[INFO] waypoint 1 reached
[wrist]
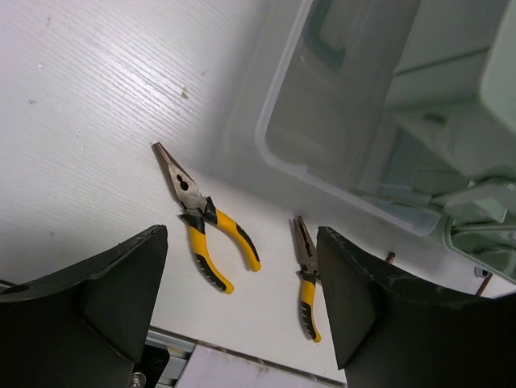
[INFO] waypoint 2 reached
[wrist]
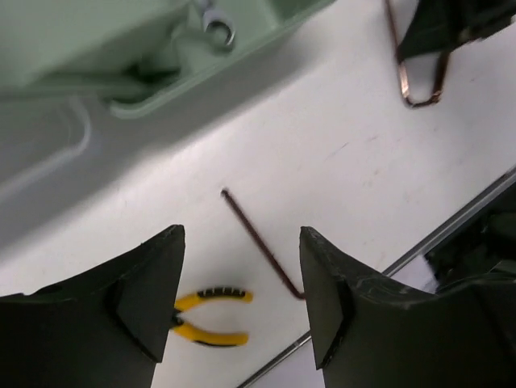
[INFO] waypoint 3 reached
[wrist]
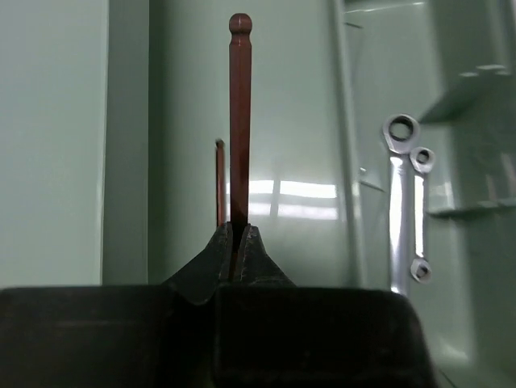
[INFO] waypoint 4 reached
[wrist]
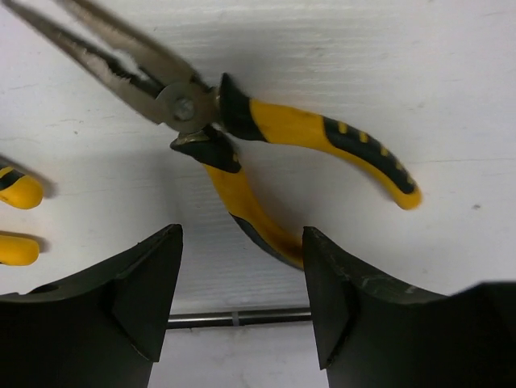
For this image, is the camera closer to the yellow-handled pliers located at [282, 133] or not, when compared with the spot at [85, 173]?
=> Yes
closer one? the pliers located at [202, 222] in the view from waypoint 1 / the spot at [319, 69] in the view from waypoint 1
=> pliers located at [202, 222] in the view from waypoint 1
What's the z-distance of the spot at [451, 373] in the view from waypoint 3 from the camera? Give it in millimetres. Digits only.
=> 300
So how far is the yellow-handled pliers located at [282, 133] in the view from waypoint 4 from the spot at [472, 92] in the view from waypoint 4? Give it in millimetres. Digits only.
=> 76
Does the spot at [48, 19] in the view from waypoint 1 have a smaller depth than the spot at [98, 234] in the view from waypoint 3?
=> No
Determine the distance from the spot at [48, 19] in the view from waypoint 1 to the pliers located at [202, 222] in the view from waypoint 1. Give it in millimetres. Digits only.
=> 205
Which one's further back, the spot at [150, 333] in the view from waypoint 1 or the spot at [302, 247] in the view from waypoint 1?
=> spot at [302, 247] in the view from waypoint 1
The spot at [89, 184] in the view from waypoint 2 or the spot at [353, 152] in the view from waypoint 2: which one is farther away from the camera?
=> spot at [353, 152] in the view from waypoint 2
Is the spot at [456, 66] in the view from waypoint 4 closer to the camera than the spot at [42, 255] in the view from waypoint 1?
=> Yes
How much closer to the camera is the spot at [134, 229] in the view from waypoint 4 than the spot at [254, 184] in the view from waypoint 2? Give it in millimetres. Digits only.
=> 198
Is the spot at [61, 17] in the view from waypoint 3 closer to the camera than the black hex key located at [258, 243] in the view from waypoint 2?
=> Yes
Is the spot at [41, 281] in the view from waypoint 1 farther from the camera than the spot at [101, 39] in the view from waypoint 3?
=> No
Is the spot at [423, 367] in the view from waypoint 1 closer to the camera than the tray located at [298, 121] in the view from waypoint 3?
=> Yes
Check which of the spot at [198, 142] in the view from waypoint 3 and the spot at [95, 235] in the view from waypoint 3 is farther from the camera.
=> spot at [198, 142] in the view from waypoint 3
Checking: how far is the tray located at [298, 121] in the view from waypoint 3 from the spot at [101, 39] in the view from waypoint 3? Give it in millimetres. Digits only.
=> 218
